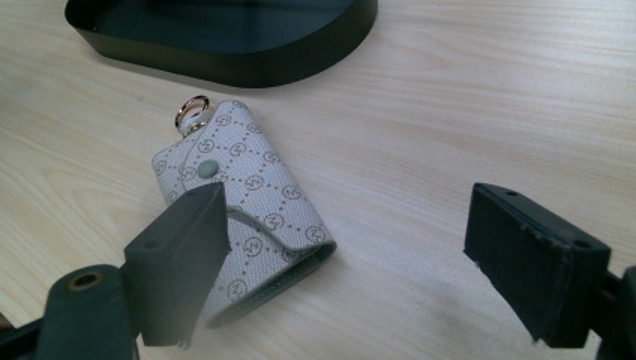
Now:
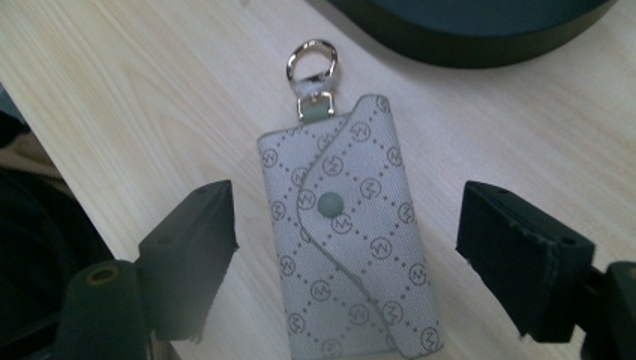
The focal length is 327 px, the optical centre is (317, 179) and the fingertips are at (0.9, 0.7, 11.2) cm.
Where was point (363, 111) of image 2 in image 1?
[223, 109]
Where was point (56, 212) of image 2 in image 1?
out of view
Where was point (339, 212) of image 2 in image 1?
[216, 172]
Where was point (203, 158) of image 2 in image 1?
[113, 207]
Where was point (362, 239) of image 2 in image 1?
[237, 182]
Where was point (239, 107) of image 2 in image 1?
[141, 160]
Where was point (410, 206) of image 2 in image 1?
[274, 153]
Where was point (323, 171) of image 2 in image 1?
[199, 152]
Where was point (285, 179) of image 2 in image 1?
[174, 174]
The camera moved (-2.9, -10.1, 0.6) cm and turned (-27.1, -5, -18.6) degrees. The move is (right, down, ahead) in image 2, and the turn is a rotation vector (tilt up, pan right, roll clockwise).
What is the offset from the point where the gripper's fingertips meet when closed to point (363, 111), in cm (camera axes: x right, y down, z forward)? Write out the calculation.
Same point in image 1: (223, 109)
Lens distortion: small
With the camera's turn undone = (223, 109) rotated by (27.1, 5, 18.6) degrees = (295, -113)
Parallax in y = -113 - 111 = -224 px
Pixels from centre = -113 - 179 = -292 px
Depth = (focal length · move down - pixels from centre · move ahead) / parallax = (327 · (-10.1) - (-292) · 0.6) / (-224) = (-3302.7 - (-175.2)) / (-224) = -3127.5 / (-224) = 14.0 cm
Right of the camera = (x - centre x) · depth / focal length = (363 - 317) · 14.0 / 327 = 2.0 cm
Down from the camera = (y - centre y) · depth / focal length = (111 - 179) · 14.0 / 327 = -2.9 cm
From the fingertips = (right, down, depth) - fingertips = (2.0, -2.9, 14.0) - (0.9, 0.7, 11.2) = (1.1, -3.6, 2.8) cm
Would closing now pinch that exact spot? no
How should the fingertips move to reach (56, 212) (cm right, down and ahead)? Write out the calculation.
Same point in image 1: out of view, so can't triangulate
Depth by eye ≈ 24.9 cm
Right of the camera ≈ -20.1 cm
Down from the camera ≈ 2.5 cm
From the fingertips = (right, down, depth) - fingertips = (-20.1, 2.5, 24.9) - (0.9, 0.7, 11.2) = (-21.0, 1.8, 13.7) cm
Would closing now pinch that exact spot? no
